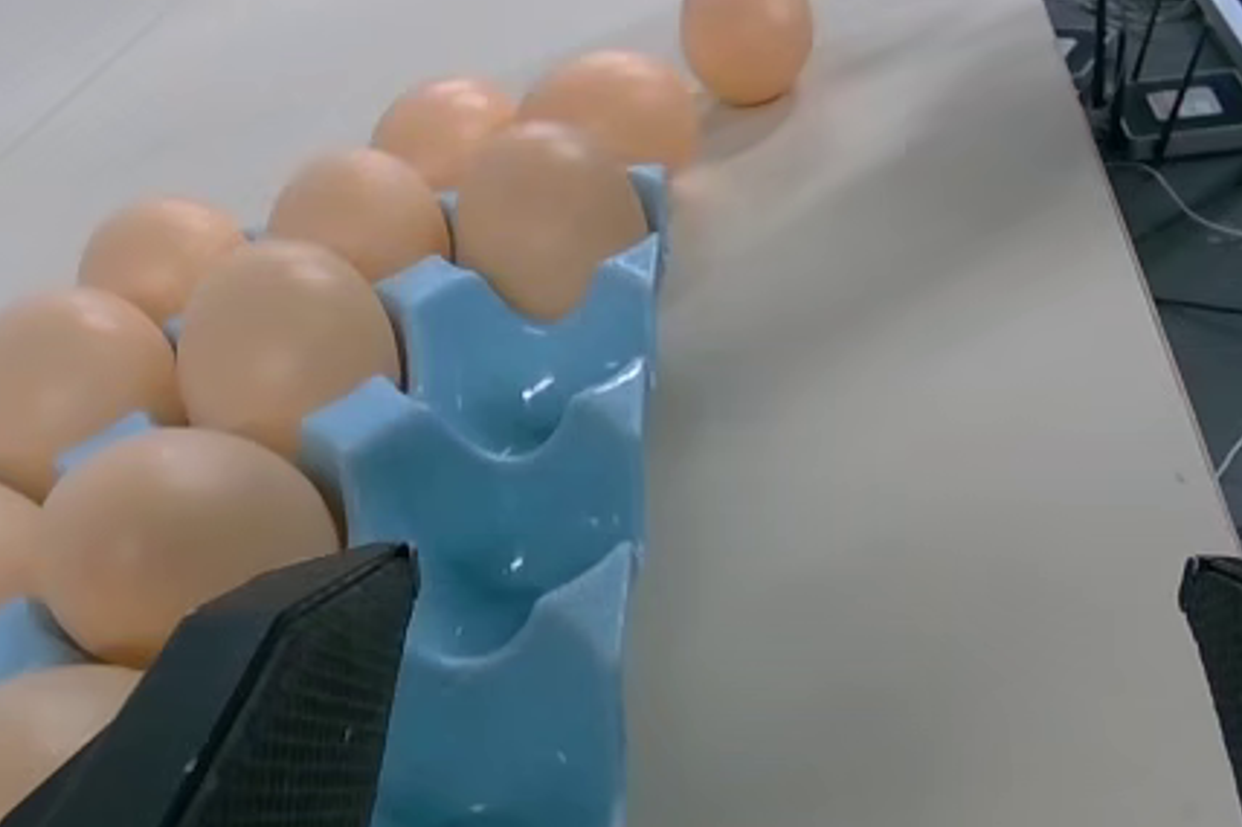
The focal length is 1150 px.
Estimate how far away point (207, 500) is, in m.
0.17
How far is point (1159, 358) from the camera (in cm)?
23.8
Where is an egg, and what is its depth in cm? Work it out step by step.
Location: (750, 30)
Edges: (680, 30), (811, 30)
Size in pixels = 811 - 680 = 131 px
True size ≈ 3.7 cm
Depth = focal length · true size / size in pixels = 1150 · 3.7 / 131 = 32.5 cm
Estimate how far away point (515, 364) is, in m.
0.23
